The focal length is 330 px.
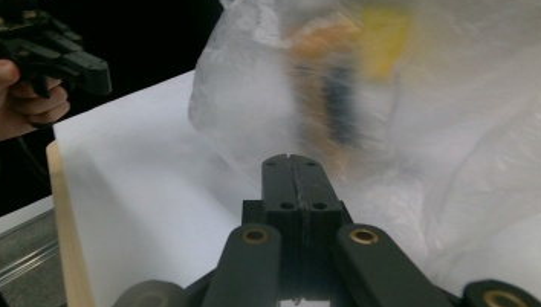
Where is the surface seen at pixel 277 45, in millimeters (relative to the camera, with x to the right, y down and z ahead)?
(5, -80, 248)

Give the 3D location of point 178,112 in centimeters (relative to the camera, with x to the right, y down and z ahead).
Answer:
(-13.8, -6.1, 49.2)

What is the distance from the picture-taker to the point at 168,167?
379 millimetres

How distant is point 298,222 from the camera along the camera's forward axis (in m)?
0.081

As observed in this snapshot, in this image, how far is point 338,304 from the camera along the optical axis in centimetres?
7.1

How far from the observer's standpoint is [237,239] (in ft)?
0.228

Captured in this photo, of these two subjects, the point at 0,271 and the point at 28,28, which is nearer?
the point at 28,28

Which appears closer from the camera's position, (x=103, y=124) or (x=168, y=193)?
(x=168, y=193)

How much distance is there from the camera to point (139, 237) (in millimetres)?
295

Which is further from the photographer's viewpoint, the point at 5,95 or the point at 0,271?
the point at 0,271

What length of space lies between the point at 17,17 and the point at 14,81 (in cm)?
6.6

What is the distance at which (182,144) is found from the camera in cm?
41.3

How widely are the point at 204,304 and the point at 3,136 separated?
0.395m

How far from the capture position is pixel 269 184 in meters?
0.094

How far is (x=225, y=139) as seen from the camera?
0.315 m

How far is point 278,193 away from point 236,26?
0.723ft

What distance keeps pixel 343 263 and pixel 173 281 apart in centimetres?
21.8

